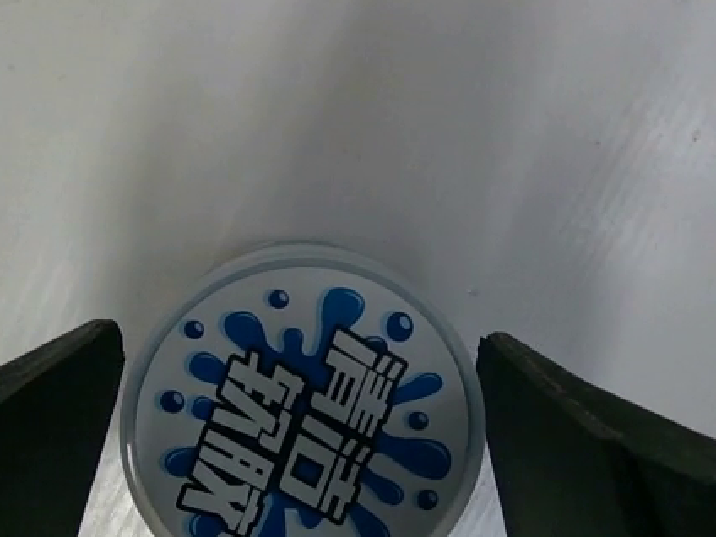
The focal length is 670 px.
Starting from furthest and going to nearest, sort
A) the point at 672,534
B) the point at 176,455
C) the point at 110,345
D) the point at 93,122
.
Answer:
the point at 93,122
the point at 110,345
the point at 176,455
the point at 672,534

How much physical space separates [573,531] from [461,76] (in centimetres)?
12.6

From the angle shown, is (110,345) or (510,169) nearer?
(110,345)

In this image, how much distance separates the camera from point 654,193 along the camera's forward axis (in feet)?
0.624

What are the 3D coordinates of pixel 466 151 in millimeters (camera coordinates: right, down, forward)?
(30, -32, 184)

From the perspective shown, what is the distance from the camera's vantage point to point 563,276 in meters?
0.189

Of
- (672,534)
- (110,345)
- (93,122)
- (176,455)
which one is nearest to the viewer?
(672,534)

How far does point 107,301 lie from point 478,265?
10.3 centimetres

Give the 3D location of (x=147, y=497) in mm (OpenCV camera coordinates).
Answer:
(-38, 42, 118)

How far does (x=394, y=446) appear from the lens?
0.389 feet

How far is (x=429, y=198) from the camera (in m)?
0.184

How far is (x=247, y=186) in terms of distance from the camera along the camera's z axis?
0.588 feet

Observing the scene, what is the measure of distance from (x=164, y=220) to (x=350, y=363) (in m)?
0.085

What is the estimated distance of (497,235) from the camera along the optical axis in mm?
187

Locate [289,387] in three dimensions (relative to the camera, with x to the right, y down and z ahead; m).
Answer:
(-0.012, 0.021, 0.117)

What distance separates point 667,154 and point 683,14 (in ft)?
0.128

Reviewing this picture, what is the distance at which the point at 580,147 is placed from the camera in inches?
7.38

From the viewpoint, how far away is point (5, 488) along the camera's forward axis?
9.7 cm

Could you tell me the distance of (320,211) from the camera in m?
0.182

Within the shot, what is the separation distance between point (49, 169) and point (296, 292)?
0.097 m

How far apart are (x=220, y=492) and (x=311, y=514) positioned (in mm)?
17

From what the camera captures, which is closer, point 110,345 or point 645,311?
point 110,345

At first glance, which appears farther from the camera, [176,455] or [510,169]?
[510,169]
